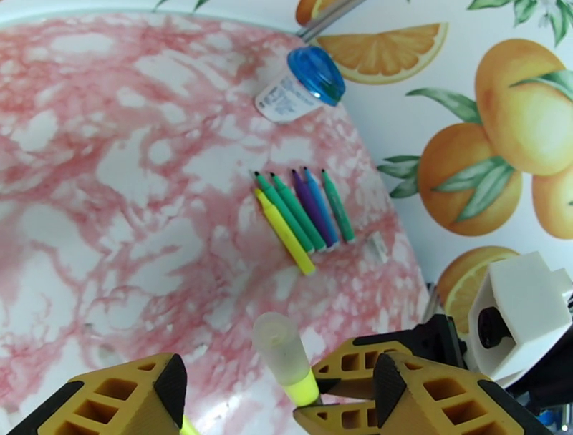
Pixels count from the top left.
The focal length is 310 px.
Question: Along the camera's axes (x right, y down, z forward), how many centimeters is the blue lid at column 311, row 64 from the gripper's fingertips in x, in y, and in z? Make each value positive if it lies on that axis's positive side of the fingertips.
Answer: (3.7, -25.1, 26.0)

